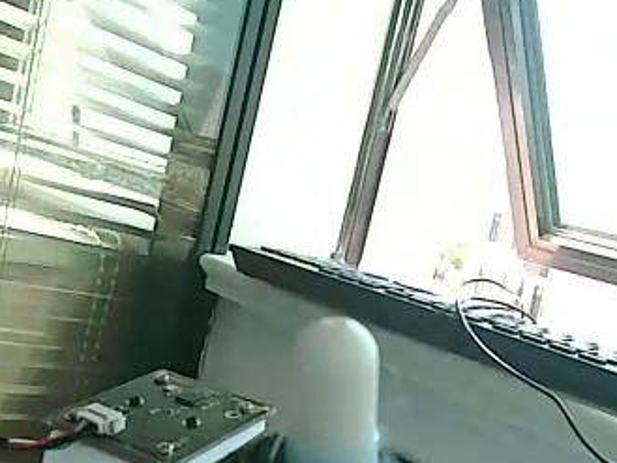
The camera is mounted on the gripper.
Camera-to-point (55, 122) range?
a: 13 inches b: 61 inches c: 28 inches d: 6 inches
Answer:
c
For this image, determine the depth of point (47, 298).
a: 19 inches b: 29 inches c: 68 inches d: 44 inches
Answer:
b
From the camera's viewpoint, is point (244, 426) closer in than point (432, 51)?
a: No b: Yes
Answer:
b
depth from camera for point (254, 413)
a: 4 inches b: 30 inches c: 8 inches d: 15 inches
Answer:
c
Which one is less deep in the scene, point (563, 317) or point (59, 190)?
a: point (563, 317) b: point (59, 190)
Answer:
b
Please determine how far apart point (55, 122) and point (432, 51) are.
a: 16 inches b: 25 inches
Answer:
a
